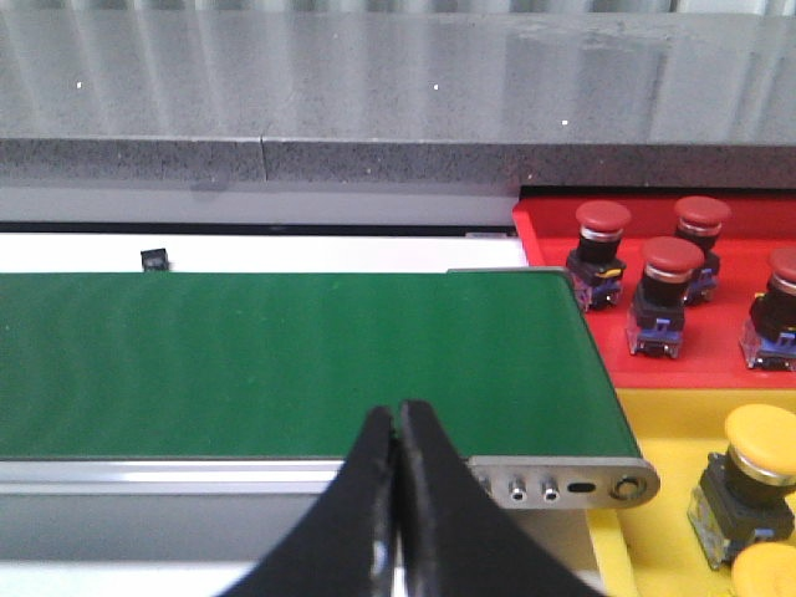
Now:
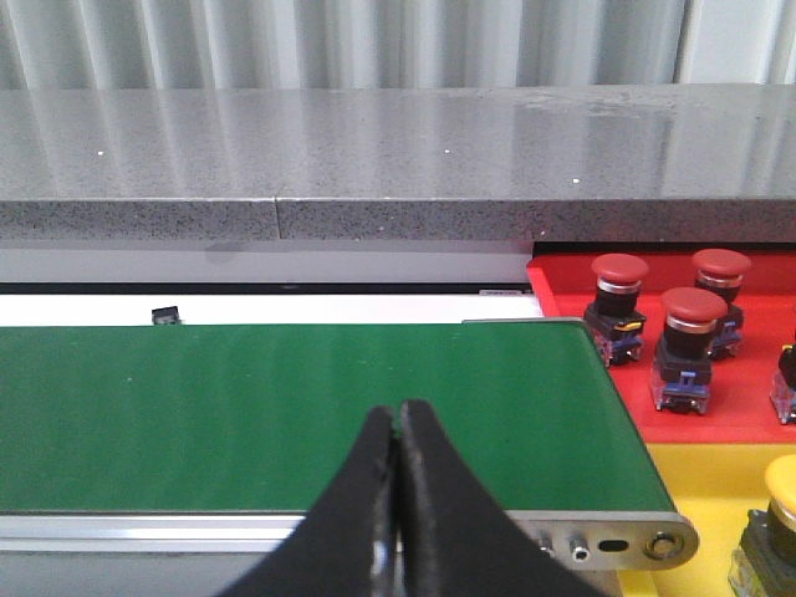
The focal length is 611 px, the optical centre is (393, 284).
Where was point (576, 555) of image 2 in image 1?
[546, 496]
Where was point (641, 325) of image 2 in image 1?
[620, 272]
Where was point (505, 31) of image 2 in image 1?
out of view
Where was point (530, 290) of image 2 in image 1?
[515, 233]
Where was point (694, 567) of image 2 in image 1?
[656, 504]
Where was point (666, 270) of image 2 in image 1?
[648, 214]
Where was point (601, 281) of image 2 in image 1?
[584, 229]
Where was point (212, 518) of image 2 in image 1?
[209, 463]
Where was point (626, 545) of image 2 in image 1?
[593, 487]
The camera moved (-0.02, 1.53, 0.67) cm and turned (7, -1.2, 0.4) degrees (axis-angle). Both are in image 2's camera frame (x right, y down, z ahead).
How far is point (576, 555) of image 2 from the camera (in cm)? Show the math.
Same point in image 1: (546, 496)
Lens distortion: small
Corrected for the turn = (546, 496) rotated by (-7, 1.2, -0.4) degrees = (570, 584)
Disparity in y = 584 − 555 = 29 px
Pixels from centre = 584 − 284 = 300 px
Depth = (focal length × move down − pixels from centre × move ahead) ÷ disparity = (611 × 1.53 − 300 × 0.67) ÷ 29 = (934.83 − 201) ÷ 29 = 733.83 ÷ 29 = 25.3 cm
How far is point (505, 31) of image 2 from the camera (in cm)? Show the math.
Same point in image 1: out of view, so can't triangulate
Estimated depth ≈ 93.0 cm
